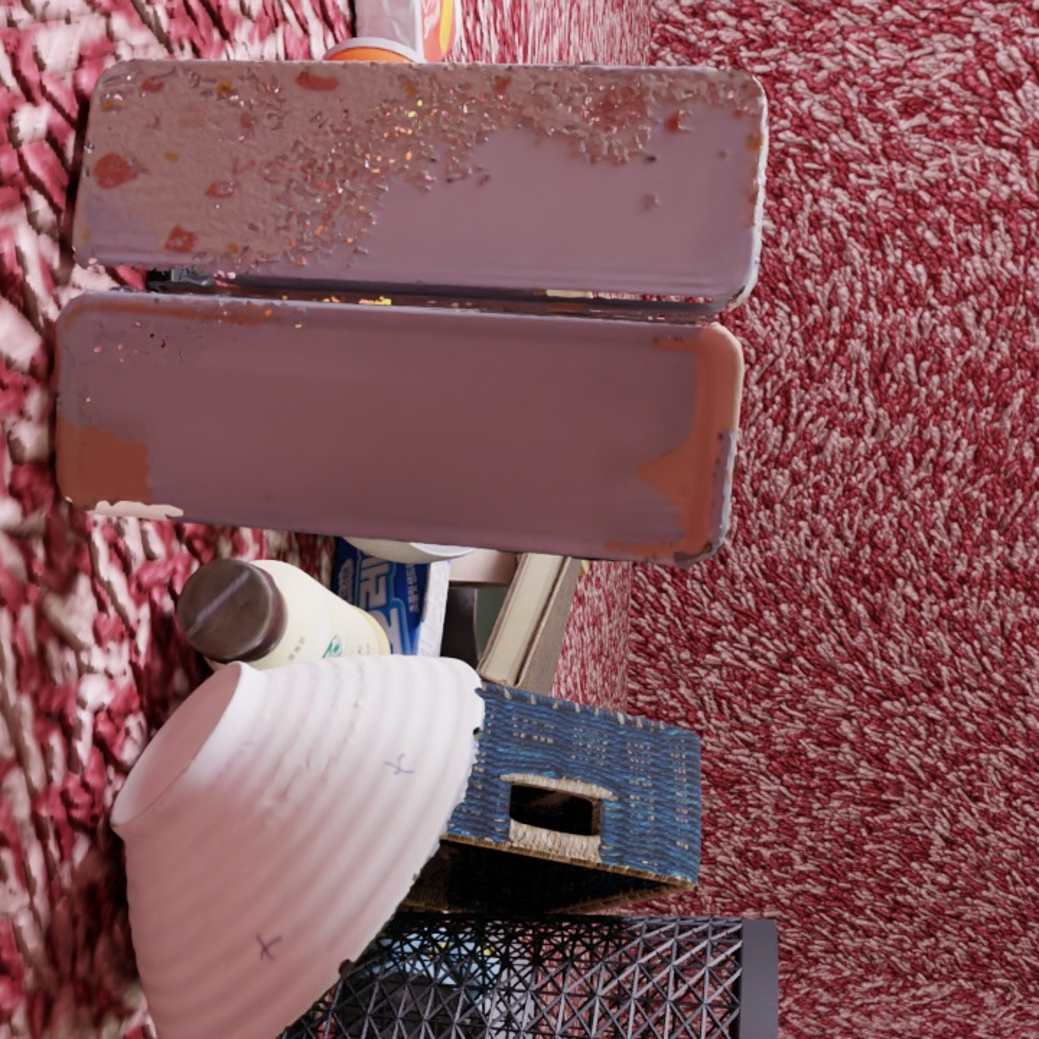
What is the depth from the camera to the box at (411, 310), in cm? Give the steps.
Edges: (55, 346), (739, 346)
Real size across the view ≈ 21.5 cm
Apparent size = 739 - 55 = 684 px
Focal length ≈ 1320 px
Depth = focal length * real size / apparent size = 1320 * 21.5 / 684 = 41.5 cm
